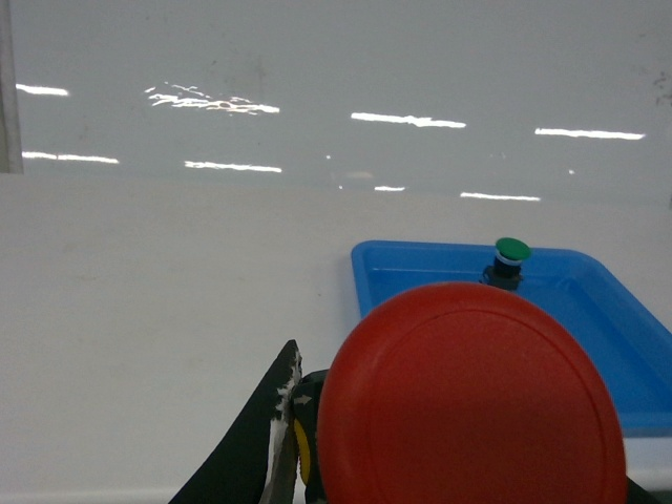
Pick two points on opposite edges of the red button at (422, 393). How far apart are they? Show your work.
Actual span: about 4.4 cm
Endpoints: (321, 393), (609, 393)
Span in the image = 609 - 321 = 288 px
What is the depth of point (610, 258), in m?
0.622
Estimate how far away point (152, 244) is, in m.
0.539
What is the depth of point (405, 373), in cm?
6.4
